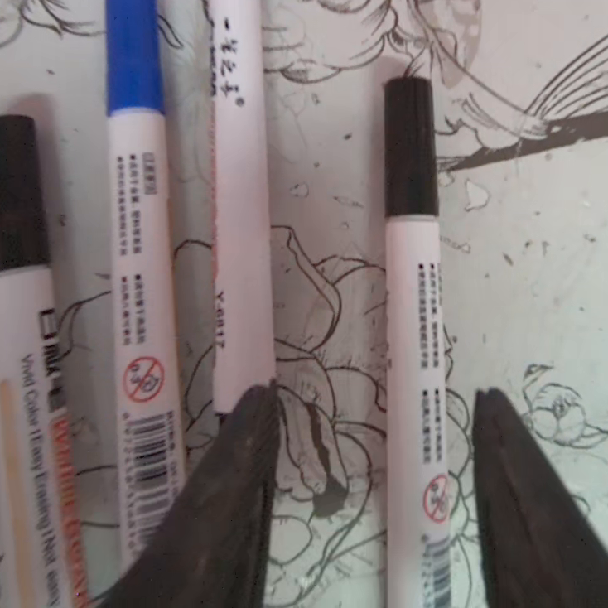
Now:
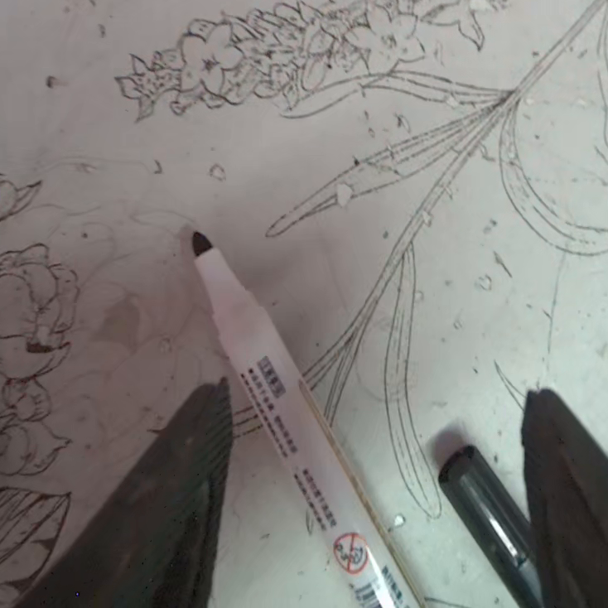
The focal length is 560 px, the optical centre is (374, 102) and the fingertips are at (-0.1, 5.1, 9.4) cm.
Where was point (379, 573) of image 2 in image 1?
out of view
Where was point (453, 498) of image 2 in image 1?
out of view
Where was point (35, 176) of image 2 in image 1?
[607, 423]
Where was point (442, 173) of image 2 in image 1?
out of view
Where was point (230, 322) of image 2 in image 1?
out of view
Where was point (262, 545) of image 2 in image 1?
out of view
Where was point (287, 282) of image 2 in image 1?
out of view
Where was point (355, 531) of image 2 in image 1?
out of view
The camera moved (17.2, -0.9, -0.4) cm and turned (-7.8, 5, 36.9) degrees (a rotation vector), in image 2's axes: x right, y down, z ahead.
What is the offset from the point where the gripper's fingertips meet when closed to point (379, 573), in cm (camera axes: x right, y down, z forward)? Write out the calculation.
In image 1: out of view, so can't triangulate
Estimated depth ≈ 13.8 cm
Right of the camera ≈ 0.2 cm
Down from the camera ≈ 10.9 cm
From the fingertips = (right, down, depth) - fingertips = (0.2, 10.9, 13.8) - (-0.1, 5.1, 9.4) = (0.3, 5.8, 4.4) cm
Between the fingers? no
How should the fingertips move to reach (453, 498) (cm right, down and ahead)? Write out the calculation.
In image 1: out of view, so can't triangulate
Estimated depth ≈ 14.3 cm
Right of the camera ≈ 2.1 cm
Down from the camera ≈ 9.5 cm
From the fingertips = (right, down, depth) - fingertips = (2.1, 9.5, 14.3) - (-0.1, 5.1, 9.4) = (2.2, 4.4, 4.9) cm
Between the fingers? no
